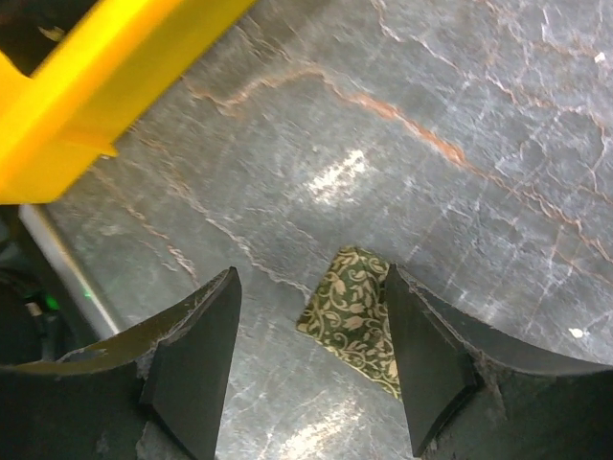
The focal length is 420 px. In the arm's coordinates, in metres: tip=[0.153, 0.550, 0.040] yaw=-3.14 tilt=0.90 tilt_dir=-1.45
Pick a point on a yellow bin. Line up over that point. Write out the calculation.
Yellow bin: pixel (12, 131)
Going straight down, the gripper lands at: (323, 270)
Error right in the picture ≈ -0.092 m
Error up in the picture ≈ 0.049 m
Picture right, in the arm's axes = (cos(yaw), sin(yaw)) = (cos(-3.14), sin(-3.14)) = (-1.000, -0.002)
Picture up, in the arm's axes = (-sin(yaw), cos(yaw)) = (0.002, -1.000)
Move = error right × picture right + error up × picture up = -0.092 × (-1.000, -0.002) + 0.049 × (0.002, -1.000) = (0.092, -0.049) m
Goal = tip + move = (0.153, 0.550) + (0.092, -0.049) = (0.245, 0.501) m
Length of the move = √(0.092² + (-0.049)²) = 0.104 m
Lined up before moving (within 0.02 m)? 0.104 ≥ 0.02, so no
